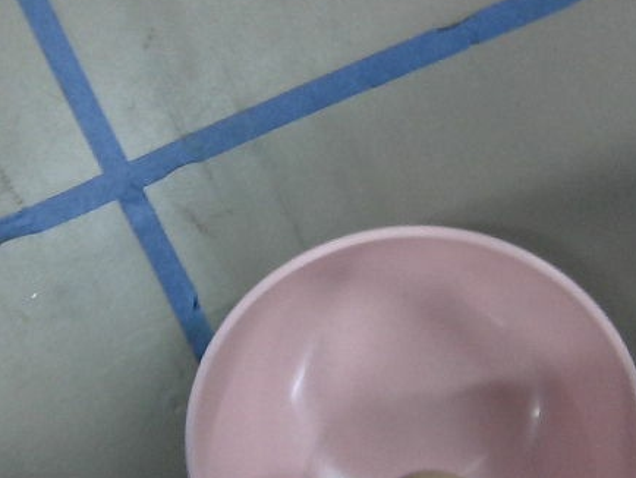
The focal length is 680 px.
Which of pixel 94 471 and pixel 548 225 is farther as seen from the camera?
pixel 94 471

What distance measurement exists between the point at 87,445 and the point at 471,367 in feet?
0.488

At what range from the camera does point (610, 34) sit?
22.2cm

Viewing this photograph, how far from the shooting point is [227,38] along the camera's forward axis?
0.779 feet

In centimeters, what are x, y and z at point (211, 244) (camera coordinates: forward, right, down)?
(24.8, -3.8, 0.2)

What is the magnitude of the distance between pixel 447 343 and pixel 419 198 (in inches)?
2.05

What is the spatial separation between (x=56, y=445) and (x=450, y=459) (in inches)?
5.91

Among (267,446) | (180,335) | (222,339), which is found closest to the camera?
(222,339)

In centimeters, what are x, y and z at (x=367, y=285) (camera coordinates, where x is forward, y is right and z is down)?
(22.9, 1.7, 1.6)

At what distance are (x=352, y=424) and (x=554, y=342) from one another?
0.079 metres

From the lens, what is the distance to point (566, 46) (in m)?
0.224

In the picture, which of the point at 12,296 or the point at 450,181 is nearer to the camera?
the point at 450,181

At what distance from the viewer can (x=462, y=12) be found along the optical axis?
22.7cm

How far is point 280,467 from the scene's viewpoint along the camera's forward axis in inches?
9.10

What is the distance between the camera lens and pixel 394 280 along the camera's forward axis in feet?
0.745

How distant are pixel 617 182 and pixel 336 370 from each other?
0.118 meters

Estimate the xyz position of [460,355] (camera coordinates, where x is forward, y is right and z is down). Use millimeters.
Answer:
(235, 51, 41)

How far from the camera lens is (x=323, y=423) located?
9.54 inches

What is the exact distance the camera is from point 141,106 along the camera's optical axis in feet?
0.801

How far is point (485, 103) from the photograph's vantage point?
230 millimetres

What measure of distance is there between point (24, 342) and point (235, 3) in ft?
0.476

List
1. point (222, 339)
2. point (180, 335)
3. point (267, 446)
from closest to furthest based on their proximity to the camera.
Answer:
1. point (222, 339)
2. point (267, 446)
3. point (180, 335)

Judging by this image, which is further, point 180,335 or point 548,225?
point 180,335
